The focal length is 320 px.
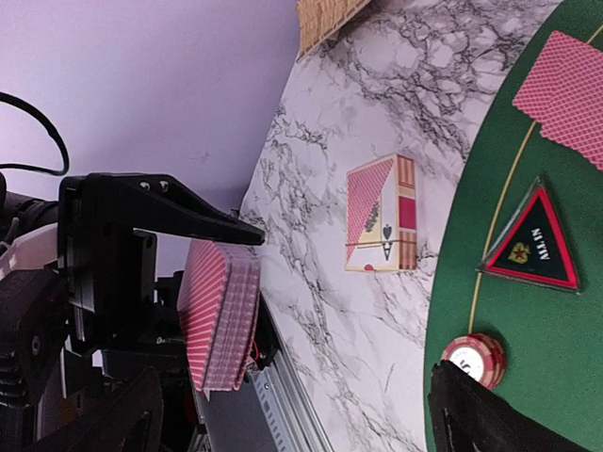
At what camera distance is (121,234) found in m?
0.152

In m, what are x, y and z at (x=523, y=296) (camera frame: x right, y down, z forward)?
(0.135, 0.043, 0.155)

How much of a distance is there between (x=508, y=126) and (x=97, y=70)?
0.530 m

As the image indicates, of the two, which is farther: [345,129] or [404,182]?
[345,129]

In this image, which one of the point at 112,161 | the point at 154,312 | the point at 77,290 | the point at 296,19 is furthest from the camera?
the point at 112,161

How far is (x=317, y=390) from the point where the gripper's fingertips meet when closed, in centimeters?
26.3

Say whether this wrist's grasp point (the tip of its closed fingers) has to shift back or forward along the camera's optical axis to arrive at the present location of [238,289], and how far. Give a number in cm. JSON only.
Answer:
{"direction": "forward", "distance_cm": 2.8}

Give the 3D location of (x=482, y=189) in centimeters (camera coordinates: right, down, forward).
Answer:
(12.4, -2.2, 18.8)

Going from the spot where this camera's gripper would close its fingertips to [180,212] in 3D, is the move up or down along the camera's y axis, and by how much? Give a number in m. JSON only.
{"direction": "up", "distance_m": 0.057}

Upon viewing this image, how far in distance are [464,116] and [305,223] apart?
226mm

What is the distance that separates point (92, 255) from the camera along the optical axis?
13.2 centimetres

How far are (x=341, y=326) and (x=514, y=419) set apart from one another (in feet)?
0.842

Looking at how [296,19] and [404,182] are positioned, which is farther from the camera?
[296,19]

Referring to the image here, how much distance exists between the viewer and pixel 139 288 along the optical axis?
0.181 m

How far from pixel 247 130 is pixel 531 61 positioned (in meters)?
0.473

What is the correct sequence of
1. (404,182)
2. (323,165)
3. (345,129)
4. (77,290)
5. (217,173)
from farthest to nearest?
(217,173) → (323,165) → (345,129) → (404,182) → (77,290)

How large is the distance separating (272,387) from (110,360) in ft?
1.027

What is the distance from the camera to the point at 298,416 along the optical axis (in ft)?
1.150

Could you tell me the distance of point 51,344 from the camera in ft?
0.311

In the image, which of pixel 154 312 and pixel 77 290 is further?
pixel 154 312

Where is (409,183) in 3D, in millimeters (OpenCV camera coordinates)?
(90, -32, 242)

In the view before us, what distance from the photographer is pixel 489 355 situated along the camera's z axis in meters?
0.156

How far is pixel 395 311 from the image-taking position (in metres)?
0.248

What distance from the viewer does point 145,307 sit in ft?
0.625

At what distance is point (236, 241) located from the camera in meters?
0.147

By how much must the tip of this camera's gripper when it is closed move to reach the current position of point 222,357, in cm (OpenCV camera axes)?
(-3.0, 0.3, 3.1)

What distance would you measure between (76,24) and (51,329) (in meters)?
0.481
